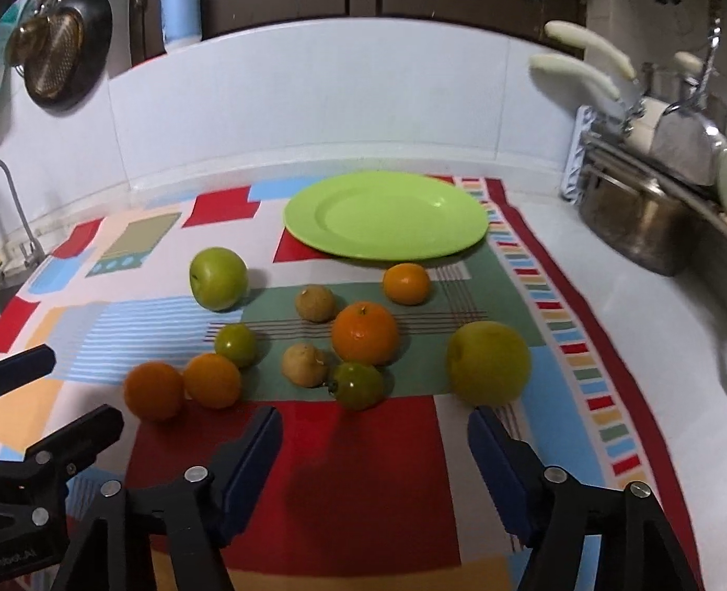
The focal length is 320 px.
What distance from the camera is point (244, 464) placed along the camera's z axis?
7.5cm

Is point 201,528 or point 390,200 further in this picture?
point 390,200

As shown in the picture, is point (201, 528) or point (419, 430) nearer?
point (201, 528)

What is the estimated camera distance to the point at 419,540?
0.116 metres

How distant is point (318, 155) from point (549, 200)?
35.7 cm

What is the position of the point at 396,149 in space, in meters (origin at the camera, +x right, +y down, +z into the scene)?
(0.045, -0.207, 0.422)

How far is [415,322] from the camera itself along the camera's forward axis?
229 mm

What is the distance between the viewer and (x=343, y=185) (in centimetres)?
39.7

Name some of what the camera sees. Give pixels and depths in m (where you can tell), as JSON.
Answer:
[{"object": "rack", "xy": [684, 182]}, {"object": "cloth", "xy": [370, 484], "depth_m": 0.140}, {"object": "plate", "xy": [385, 218], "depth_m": 0.346}]

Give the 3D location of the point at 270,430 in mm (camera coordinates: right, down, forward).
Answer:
(-31, 44, 96)

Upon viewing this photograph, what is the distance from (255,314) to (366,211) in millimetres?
185

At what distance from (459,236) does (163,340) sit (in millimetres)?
277

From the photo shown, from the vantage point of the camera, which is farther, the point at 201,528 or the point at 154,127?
the point at 154,127

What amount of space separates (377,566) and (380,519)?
0.025 m

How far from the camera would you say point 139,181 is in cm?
41.4

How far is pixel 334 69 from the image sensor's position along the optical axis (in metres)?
0.347

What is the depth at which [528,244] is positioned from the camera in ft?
1.046

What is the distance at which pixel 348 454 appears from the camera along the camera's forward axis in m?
0.153
